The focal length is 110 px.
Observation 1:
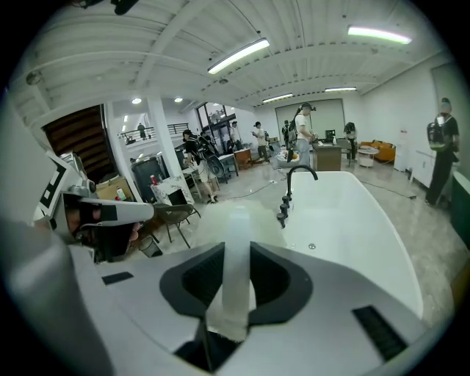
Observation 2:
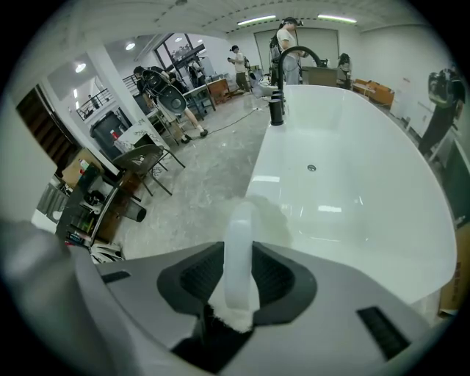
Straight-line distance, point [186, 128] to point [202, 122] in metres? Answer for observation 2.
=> 0.44
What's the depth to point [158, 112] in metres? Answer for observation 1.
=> 1.67
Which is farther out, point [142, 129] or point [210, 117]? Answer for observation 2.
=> point [210, 117]
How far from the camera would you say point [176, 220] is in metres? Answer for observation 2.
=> 0.94
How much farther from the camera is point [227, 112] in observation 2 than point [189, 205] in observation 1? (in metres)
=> 0.99
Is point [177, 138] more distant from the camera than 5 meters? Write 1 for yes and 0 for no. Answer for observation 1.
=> 1
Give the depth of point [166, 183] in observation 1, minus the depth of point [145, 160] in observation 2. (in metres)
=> 0.67
